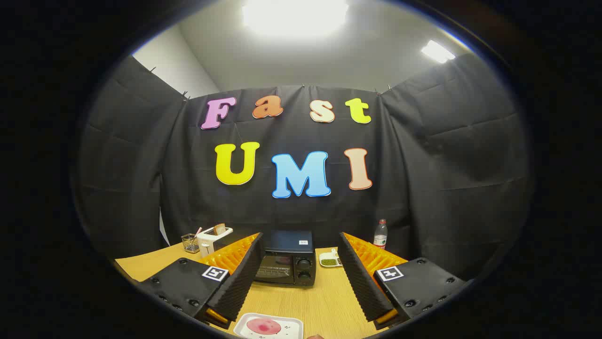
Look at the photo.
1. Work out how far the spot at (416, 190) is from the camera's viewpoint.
71.3 centimetres
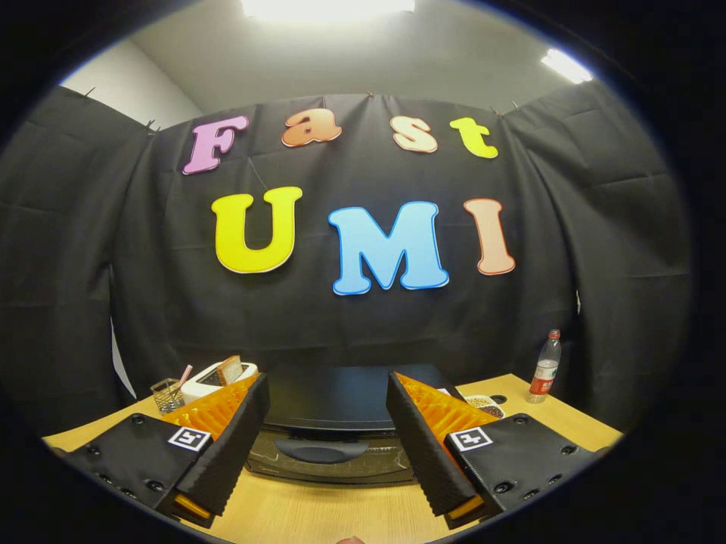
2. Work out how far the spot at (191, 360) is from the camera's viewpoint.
58.2 centimetres
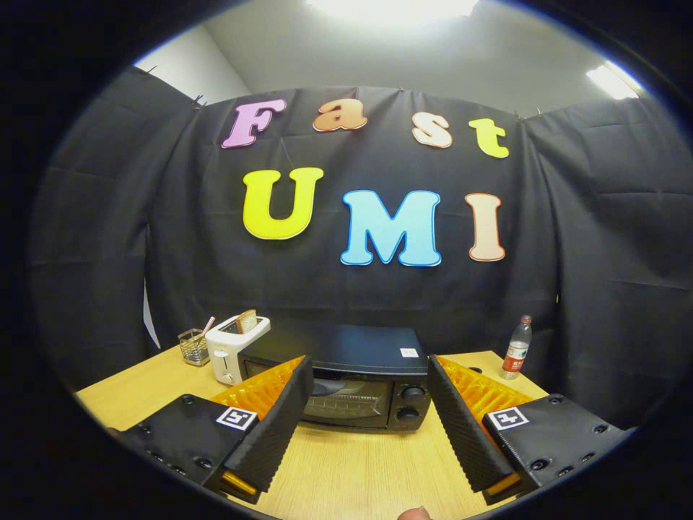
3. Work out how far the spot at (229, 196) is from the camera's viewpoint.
82.1 centimetres
